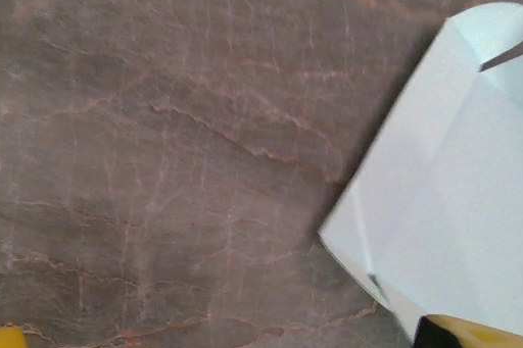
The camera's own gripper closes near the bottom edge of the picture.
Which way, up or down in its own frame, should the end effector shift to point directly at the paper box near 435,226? Down
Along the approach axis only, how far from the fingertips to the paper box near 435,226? About 120 mm
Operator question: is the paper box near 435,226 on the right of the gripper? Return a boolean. True
